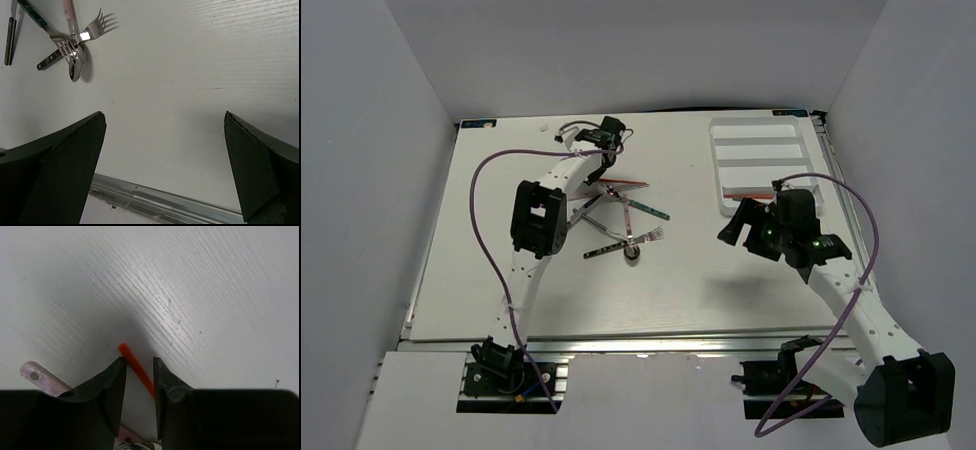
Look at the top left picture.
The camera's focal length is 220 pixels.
<question>how far till the fingertips are even with the fork @ [98, 23]
A) 20.2 cm
B) 40.0 cm</question>
<answer>A</answer>
<question>How far must the fingertips go to be at the spoon @ [75, 68]?
A) 24.5 cm
B) 46.9 cm
C) 12.8 cm
D) 6.7 cm</question>
<answer>A</answer>
<question>Exercise: find the lateral displacement from the fingertips to the fork @ [98, 23].
A) left by 10.8 cm
B) right by 10.8 cm</question>
<answer>A</answer>
